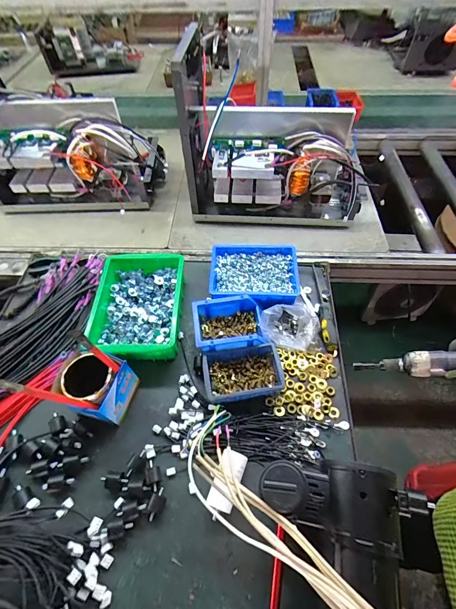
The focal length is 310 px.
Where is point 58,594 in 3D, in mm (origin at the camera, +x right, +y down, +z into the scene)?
(-228, 391, 419)

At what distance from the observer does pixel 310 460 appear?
528mm

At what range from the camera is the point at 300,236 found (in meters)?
0.861

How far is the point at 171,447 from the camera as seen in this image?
54.4 cm

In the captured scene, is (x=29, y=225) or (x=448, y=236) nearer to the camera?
(x=29, y=225)

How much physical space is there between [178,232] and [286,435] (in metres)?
0.598

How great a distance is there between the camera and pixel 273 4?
86.6cm

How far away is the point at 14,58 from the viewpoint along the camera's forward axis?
5.136ft

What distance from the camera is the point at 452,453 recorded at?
1.185 m

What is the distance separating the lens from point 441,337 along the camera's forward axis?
4.690ft

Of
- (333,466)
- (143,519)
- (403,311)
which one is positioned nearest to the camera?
(333,466)

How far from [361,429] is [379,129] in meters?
1.166

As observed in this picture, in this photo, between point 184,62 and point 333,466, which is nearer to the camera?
point 333,466

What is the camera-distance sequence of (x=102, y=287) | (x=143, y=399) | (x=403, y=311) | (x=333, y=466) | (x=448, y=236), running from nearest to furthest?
(x=333, y=466)
(x=143, y=399)
(x=102, y=287)
(x=448, y=236)
(x=403, y=311)

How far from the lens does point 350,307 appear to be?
1554mm

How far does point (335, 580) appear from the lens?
32.9 cm

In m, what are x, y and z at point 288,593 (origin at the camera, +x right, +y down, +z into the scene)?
(0.084, 0.401, 0.431)

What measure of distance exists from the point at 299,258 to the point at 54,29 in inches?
62.35

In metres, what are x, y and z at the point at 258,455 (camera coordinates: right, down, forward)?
(0.052, 0.259, 0.532)

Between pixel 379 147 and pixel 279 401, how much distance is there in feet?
3.493

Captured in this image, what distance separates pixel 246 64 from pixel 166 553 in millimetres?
1540

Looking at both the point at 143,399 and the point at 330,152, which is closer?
the point at 143,399

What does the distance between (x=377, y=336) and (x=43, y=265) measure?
55.63 inches
